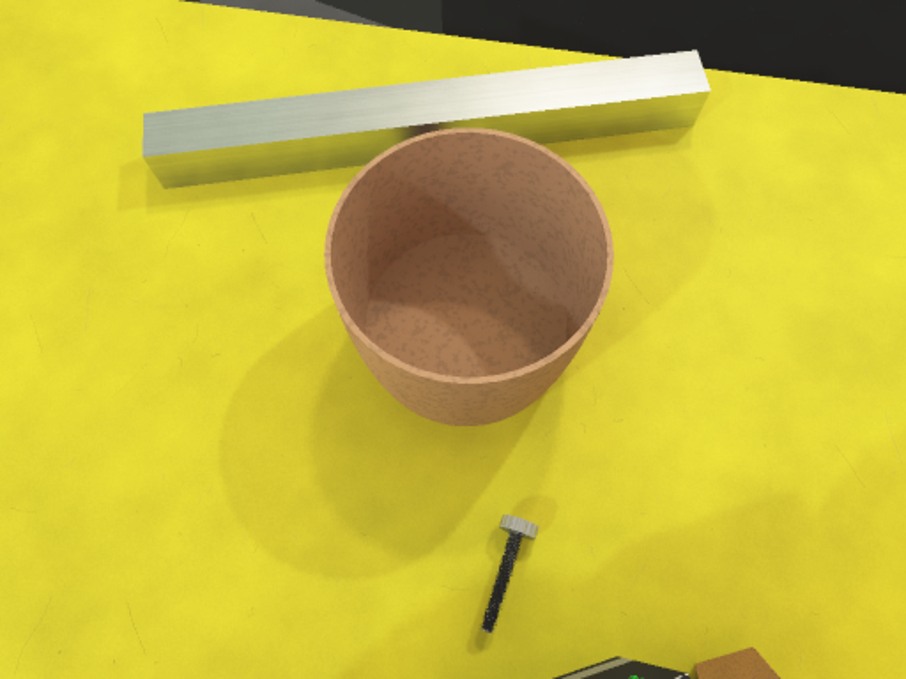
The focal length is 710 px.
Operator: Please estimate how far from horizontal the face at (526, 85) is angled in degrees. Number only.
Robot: 0
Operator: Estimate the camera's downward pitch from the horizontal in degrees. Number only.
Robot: 69
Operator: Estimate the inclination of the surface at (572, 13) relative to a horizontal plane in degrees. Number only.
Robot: 90
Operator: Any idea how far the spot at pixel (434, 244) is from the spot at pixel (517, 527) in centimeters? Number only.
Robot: 12.4
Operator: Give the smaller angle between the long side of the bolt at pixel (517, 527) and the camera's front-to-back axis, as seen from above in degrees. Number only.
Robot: 20
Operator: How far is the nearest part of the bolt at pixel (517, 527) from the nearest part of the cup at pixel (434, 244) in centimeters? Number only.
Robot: 3.5
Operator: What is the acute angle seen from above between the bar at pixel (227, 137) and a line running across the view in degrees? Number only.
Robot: 8
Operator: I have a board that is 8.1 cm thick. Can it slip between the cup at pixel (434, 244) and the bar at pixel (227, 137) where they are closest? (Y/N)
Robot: N
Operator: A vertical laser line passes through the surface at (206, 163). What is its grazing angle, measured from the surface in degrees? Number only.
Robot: 0
